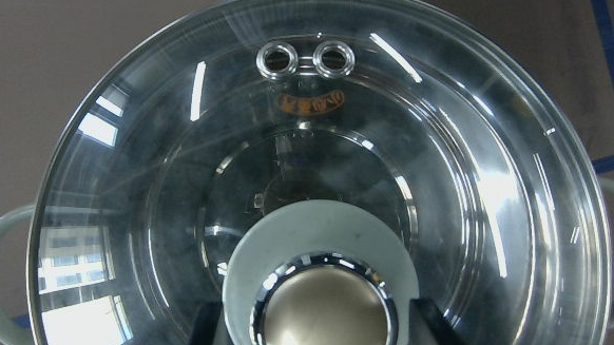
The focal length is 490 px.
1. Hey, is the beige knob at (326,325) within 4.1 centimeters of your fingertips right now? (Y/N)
Y
